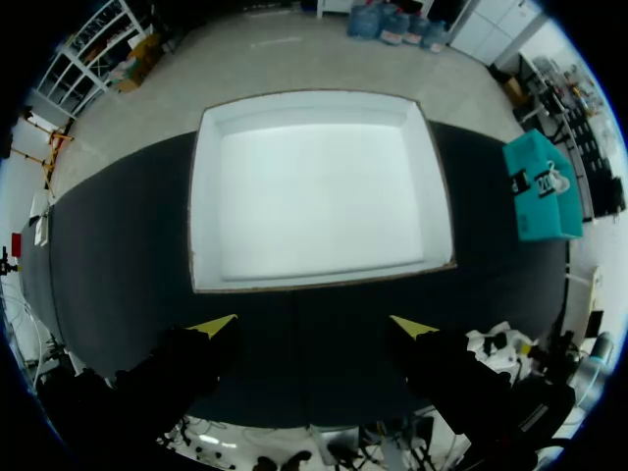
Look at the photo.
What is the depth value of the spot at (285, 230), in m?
0.350 metres
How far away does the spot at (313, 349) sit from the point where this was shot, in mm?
340 millimetres
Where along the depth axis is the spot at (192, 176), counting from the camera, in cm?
24.7 centimetres
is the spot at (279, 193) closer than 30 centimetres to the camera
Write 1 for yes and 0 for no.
0
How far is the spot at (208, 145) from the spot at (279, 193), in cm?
15.4 centimetres
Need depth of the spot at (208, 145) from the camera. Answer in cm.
29.0 centimetres
